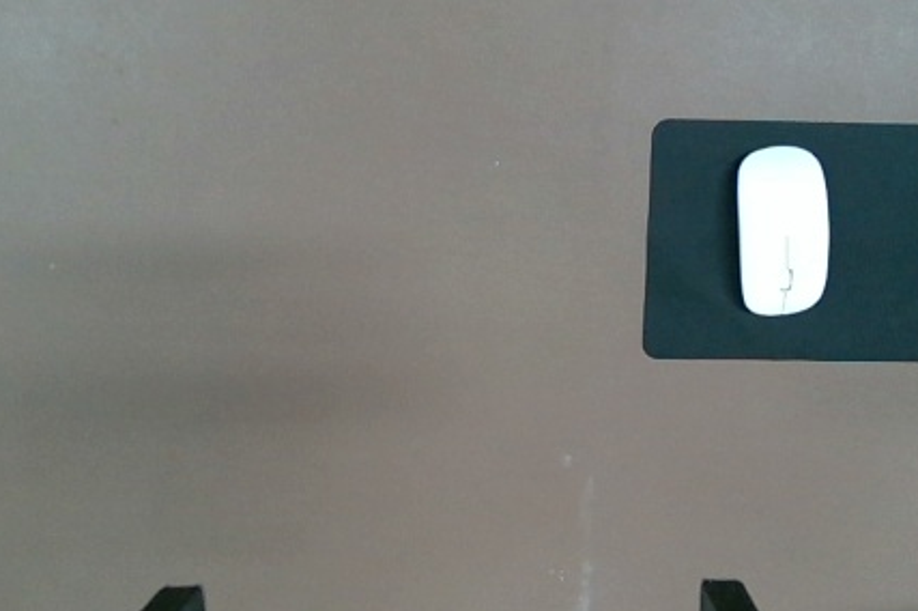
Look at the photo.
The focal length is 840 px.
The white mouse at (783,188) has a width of 6 cm.
